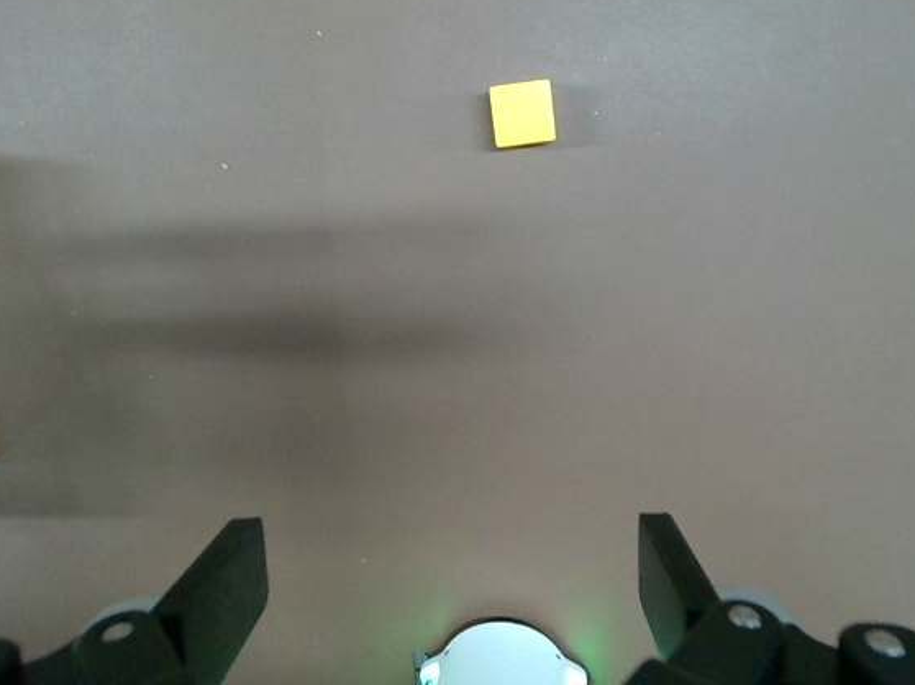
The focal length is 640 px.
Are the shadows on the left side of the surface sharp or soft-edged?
Mostly soft and blurry
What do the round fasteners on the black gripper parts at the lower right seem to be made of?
Metal
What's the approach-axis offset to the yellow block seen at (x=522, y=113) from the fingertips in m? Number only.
0.383
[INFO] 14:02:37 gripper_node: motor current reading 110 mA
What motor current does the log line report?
110 mA
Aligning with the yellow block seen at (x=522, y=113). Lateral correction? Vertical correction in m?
right: 0.037, up: 0.166
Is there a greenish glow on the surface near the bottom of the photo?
Yes, there is a greenish glow near the white rounded part at the bottom.
